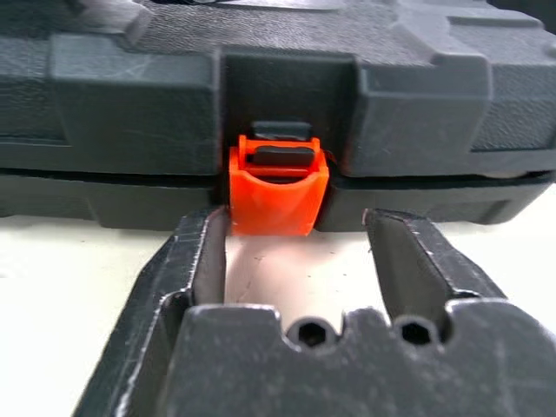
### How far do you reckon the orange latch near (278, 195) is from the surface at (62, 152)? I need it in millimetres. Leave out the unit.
56

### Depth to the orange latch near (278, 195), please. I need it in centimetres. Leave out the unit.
8.9

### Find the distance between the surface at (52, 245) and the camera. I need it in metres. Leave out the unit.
0.120

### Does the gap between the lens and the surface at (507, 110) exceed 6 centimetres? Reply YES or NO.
YES

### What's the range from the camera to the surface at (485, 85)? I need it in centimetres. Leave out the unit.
8.0

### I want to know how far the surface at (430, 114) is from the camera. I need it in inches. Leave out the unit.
3.2

